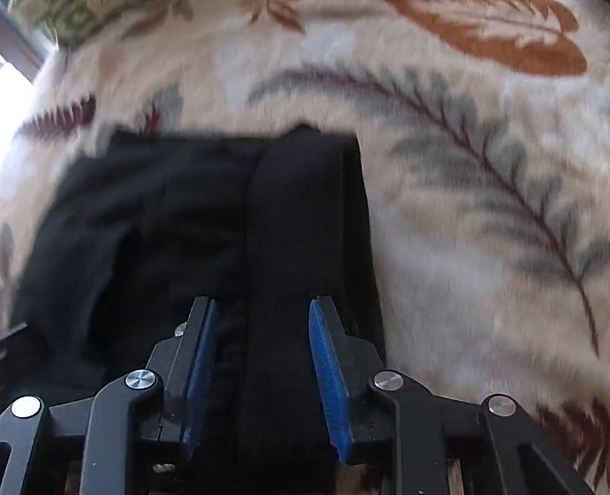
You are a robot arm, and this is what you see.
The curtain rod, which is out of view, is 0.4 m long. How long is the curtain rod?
The curtain rod is 0.4 m long.
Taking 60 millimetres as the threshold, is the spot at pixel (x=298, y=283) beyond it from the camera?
yes
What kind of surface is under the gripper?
It is a soft, light-coloured fabric printed with leaves.
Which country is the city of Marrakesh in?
Morocco
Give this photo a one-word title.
Folding
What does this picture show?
A two-fingered gripper with blue pads is held over a folded black garment on a leaf-patterned blanket.
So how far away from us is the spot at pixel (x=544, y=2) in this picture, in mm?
201
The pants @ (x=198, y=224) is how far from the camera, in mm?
153
